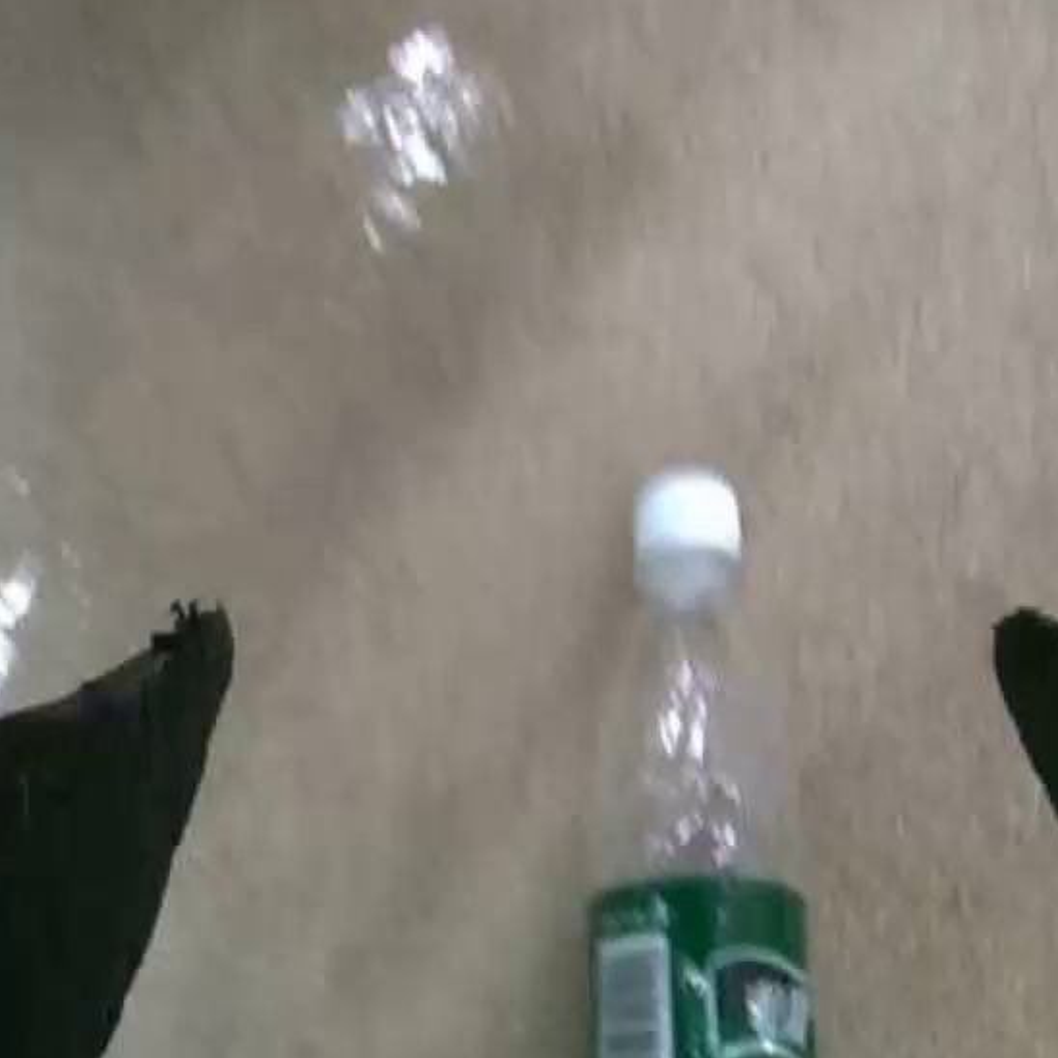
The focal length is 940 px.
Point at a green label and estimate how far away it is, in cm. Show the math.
Position in the image: (705, 1037)
Endpoints: (594, 1027), (814, 1029)
Size in pixels = sqrt((814 - 594)**2 + (1029 - 1027)**2) = 220 px
True size ~ 5.3 cm
Distance = focal length * true size / size in pixels = 940 * 5.3 / 220 = 22.6 cm
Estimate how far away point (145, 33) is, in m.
0.325
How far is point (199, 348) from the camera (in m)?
0.305
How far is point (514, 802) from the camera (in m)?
0.284
